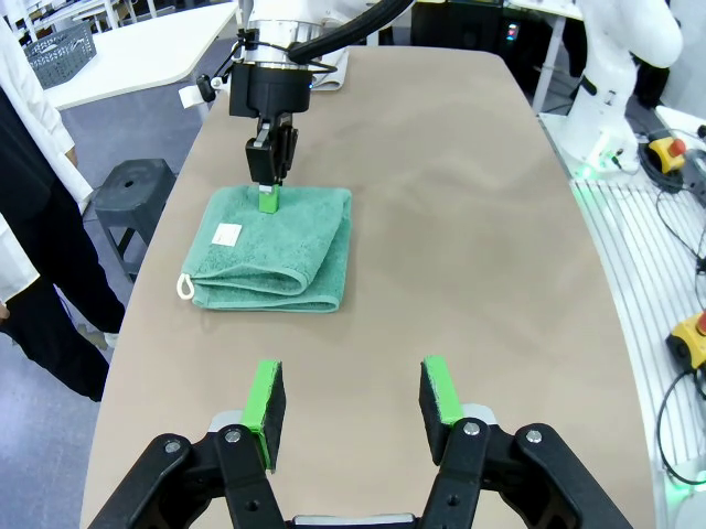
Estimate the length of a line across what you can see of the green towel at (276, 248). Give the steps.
Real size: about 19.0 cm
Endpoints: (192, 246), (348, 251)
Apparent size = sqrt((348 - 192)^2 + (251 - 246)^2) = 156 px
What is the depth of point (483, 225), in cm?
49.5
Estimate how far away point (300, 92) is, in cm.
41.2
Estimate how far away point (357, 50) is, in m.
0.796
